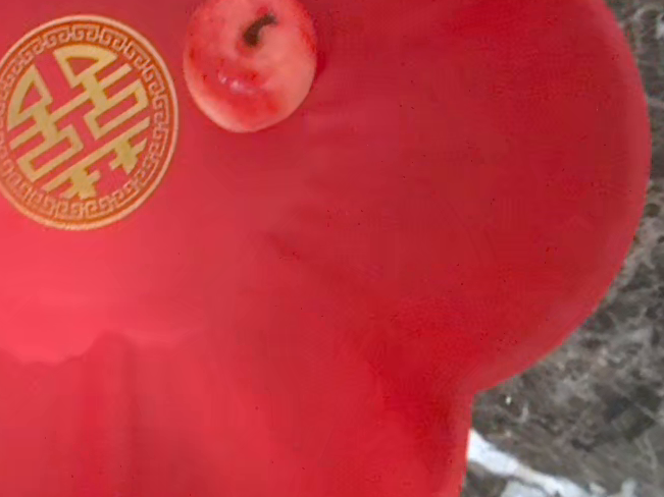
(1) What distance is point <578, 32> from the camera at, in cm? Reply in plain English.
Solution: About 15.8 cm.
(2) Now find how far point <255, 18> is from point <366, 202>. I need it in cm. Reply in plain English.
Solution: The distance is about 5.2 cm.
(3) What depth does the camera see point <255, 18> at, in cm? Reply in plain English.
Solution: Around 16.8 cm.
